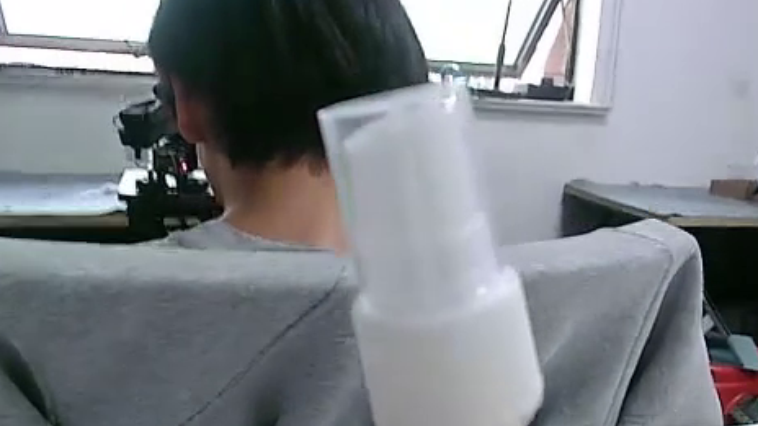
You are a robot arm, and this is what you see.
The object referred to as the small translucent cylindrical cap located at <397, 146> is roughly 0.03 meters long.
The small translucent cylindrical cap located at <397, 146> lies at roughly 0.09 meters from the camera.
